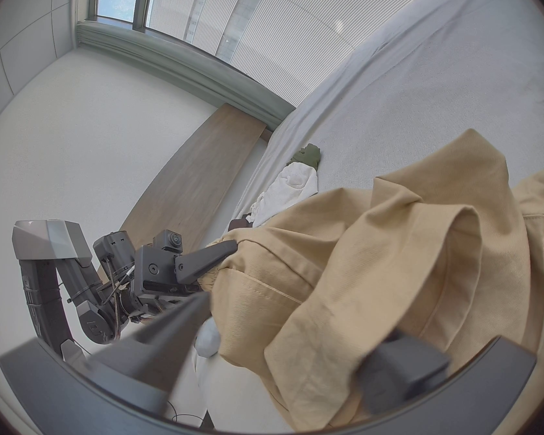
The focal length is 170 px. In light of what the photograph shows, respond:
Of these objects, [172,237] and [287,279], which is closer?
[287,279]

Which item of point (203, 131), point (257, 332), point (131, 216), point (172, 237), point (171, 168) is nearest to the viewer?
point (257, 332)

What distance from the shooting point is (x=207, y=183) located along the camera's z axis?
2.969 ft

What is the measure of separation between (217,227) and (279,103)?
3.127 feet

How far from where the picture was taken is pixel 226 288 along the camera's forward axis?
0.135 metres

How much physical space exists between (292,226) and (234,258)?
0.208 ft

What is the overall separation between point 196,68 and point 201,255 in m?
1.376

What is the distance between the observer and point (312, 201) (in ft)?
0.548

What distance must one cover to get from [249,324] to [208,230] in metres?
0.824

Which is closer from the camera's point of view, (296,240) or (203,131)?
(296,240)

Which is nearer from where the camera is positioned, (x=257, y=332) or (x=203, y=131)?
(x=257, y=332)

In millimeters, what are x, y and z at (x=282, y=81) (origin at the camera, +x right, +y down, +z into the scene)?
(86, -985, 997)

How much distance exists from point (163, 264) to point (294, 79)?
132.9cm

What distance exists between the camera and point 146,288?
12.3cm

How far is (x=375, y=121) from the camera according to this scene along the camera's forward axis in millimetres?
237

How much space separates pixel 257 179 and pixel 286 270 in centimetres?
73.8

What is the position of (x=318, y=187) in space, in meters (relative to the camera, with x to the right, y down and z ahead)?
(0.089, -0.057, 0.314)

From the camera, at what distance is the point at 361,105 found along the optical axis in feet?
0.972

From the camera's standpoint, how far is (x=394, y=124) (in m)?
0.195

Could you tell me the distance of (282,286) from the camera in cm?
11.9

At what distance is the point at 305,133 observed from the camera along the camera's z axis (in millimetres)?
492

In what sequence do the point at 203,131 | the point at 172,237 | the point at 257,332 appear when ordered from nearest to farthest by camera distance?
the point at 257,332, the point at 172,237, the point at 203,131

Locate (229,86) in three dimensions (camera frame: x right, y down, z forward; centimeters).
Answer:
(-29.4, -92.1, 96.5)
